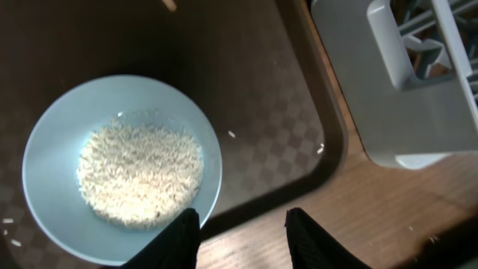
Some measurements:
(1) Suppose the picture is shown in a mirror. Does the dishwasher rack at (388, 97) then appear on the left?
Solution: yes
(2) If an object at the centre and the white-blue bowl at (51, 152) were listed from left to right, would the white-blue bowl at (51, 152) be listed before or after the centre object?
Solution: before
